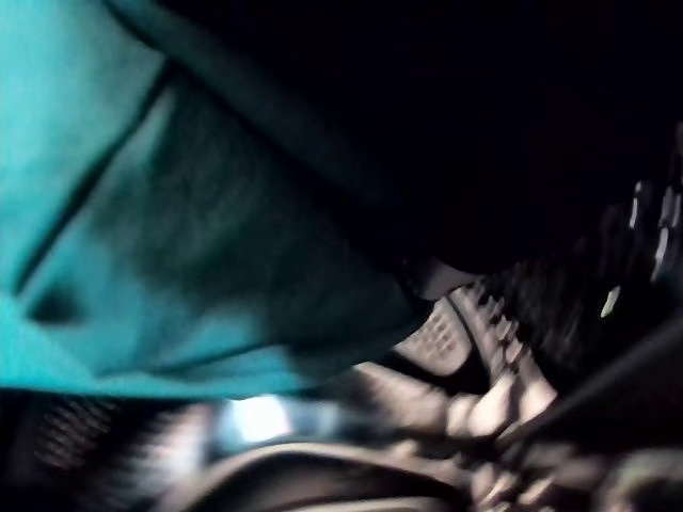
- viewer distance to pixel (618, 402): 172 millimetres
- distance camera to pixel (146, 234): 73 millimetres
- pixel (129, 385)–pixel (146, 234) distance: 43 millimetres
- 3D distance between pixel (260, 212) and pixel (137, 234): 27 millimetres
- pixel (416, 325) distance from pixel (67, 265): 92 millimetres
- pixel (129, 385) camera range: 88 millimetres
